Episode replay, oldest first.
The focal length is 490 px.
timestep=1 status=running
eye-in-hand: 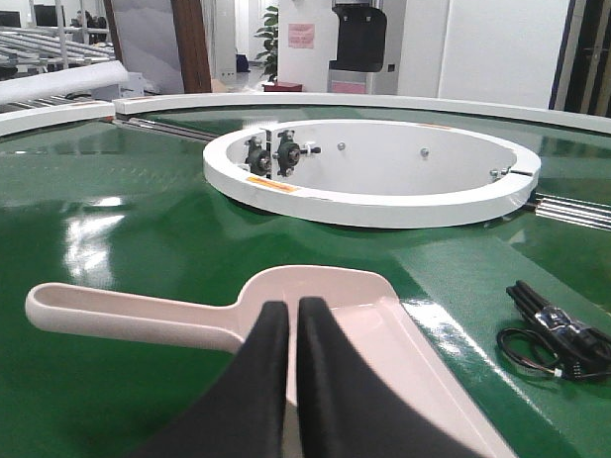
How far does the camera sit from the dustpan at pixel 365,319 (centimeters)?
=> The camera sees the dustpan at pixel 365,319 at a depth of 44.2 centimeters.
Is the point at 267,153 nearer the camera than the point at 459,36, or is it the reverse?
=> Measured from the camera, the closer of the point at 267,153 and the point at 459,36 is the point at 267,153.
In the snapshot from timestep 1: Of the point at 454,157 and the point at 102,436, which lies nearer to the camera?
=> Measured from the camera, the closer of the point at 454,157 and the point at 102,436 is the point at 102,436.
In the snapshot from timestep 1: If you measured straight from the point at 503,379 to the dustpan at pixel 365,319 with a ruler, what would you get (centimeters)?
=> In the real scene, the point at 503,379 and the dustpan at pixel 365,319 are separated by 11.8 centimeters, point to point.
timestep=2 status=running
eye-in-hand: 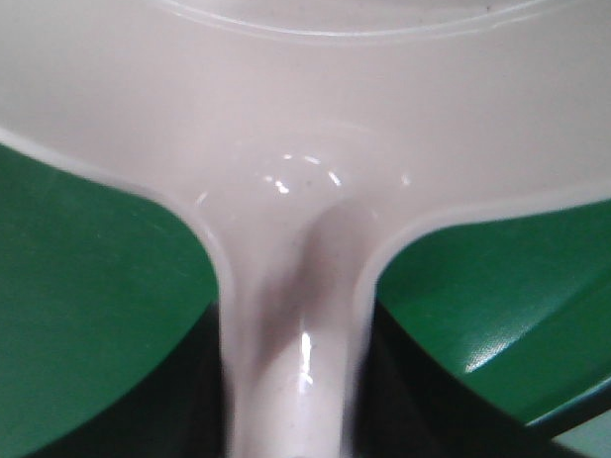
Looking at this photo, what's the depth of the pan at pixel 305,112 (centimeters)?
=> From where the picture was taken, the pan at pixel 305,112 is about 11.4 centimeters away.
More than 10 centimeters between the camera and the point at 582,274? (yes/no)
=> yes
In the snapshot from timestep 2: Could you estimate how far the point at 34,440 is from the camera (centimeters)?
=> Measured from the camera, the point at 34,440 is 28.5 centimeters away.
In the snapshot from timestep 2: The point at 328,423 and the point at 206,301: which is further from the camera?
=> Measured from the camera, the farther of the point at 328,423 and the point at 206,301 is the point at 206,301.
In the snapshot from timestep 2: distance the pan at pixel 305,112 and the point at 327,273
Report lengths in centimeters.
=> distance from the pan at pixel 305,112 to the point at 327,273 is roughly 3.8 centimeters
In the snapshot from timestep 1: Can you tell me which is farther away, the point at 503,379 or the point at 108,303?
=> Comparing the point at 503,379 with the point at 108,303, the object at greater depth is the point at 503,379.
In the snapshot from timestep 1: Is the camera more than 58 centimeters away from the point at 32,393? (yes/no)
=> no
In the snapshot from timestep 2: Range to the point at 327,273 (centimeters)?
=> The point at 327,273 lies at roughly 10.7 centimeters from the camera.
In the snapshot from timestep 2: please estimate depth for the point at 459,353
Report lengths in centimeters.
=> The point at 459,353 sits 19.0 centimeters from the camera.
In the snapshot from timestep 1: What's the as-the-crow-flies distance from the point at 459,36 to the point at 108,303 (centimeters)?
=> The point at 459,36 and the point at 108,303 are 372.4 centimeters apart.
